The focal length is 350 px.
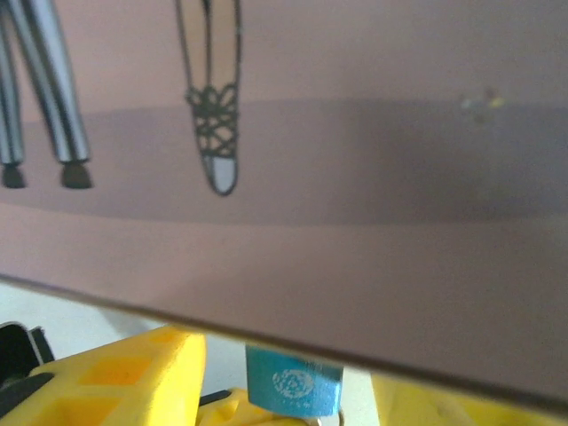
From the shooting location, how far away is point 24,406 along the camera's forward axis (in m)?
0.055

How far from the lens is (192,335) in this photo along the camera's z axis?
0.081 metres

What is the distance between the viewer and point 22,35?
44 mm

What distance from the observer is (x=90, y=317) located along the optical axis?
8.09 inches

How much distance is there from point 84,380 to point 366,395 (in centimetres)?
11.0

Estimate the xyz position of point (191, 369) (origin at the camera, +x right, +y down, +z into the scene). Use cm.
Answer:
(-2.1, 3.7, 8.1)

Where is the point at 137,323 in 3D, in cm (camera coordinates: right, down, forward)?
(-7.8, 6.1, 18.7)

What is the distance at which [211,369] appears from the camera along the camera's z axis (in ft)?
0.560

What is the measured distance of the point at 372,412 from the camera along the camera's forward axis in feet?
0.449

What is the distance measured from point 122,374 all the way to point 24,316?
0.229m

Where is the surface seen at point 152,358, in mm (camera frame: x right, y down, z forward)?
(-26, 30, 70)

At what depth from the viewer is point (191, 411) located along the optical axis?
3.23 inches

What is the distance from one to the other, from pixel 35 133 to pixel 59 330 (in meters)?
0.227

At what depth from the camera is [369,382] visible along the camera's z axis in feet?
0.440

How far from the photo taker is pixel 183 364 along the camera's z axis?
75 mm
